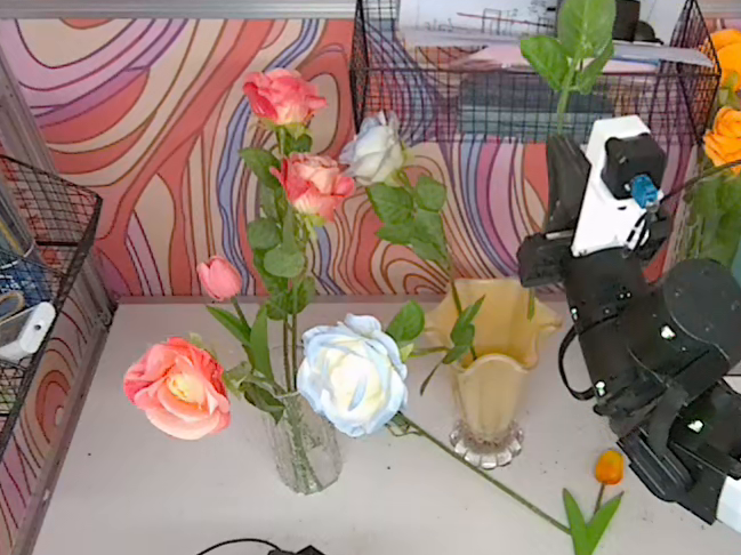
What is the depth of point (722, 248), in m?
0.90
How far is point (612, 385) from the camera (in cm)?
55.5
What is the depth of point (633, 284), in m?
0.57
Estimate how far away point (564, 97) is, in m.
0.60
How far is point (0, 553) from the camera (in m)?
1.01
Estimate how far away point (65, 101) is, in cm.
101.5
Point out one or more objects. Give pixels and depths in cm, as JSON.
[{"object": "small pink rosebud", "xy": [223, 281], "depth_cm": 82.1}]
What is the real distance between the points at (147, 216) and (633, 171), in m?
0.85
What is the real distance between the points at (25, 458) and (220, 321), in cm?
40.8
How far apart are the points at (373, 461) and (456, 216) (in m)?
0.36
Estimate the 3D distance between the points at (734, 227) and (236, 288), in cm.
51.4
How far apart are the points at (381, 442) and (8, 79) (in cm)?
61.1
